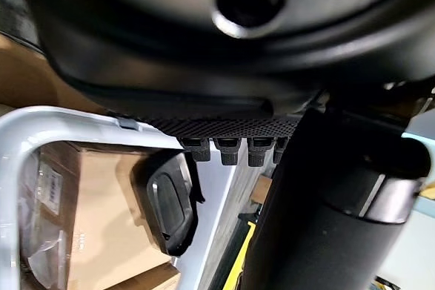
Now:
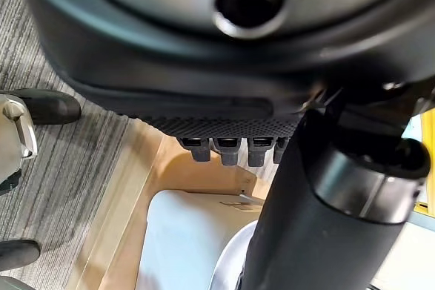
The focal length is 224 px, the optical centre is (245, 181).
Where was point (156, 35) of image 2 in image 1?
moved
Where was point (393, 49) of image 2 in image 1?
on the gripper
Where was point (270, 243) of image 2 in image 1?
on the gripper
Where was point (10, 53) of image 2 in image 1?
out of view
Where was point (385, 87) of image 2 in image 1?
on the gripper
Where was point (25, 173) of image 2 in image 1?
out of view
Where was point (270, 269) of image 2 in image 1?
on the gripper
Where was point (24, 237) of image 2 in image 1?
out of view
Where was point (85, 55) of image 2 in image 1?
on the gripper
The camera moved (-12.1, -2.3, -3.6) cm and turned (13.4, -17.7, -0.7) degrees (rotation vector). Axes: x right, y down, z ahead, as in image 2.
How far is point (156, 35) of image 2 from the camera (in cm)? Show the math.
Same point in image 1: it moved, so can't triangulate
Estimated depth ≈ 4.3 cm
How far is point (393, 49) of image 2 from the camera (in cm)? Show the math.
Same point in image 1: it moves with the camera, so can't triangulate
Estimated depth ≈ 4.2 cm
